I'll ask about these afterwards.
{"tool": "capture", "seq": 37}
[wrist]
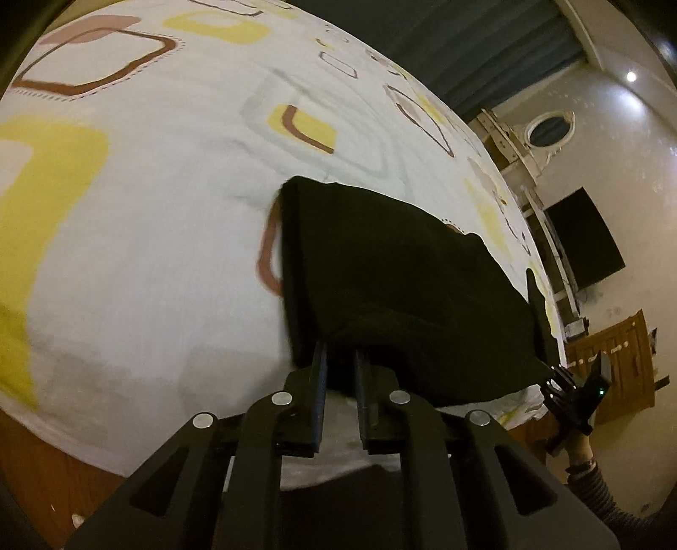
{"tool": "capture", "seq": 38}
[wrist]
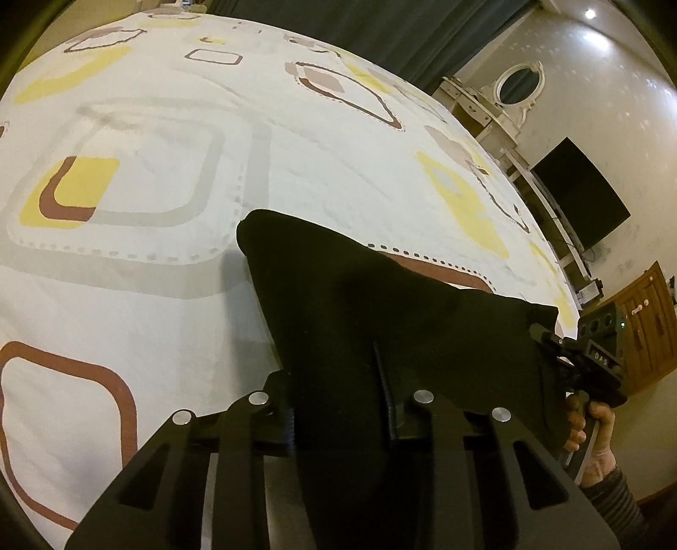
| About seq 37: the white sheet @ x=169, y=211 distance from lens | 12.9 cm. |
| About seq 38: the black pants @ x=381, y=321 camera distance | 13.2 cm. |
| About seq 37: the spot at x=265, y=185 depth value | 18.3 cm. |
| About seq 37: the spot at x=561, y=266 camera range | 143.3 cm. |
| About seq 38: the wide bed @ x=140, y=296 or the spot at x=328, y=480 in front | The spot at x=328, y=480. |
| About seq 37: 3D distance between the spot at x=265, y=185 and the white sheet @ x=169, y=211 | 7.8 cm. |
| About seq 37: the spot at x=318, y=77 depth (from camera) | 33.8 cm. |
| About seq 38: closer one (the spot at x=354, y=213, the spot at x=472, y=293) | The spot at x=472, y=293. |
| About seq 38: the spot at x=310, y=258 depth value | 12.7 cm. |
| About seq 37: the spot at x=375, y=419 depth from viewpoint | 7.1 cm. |
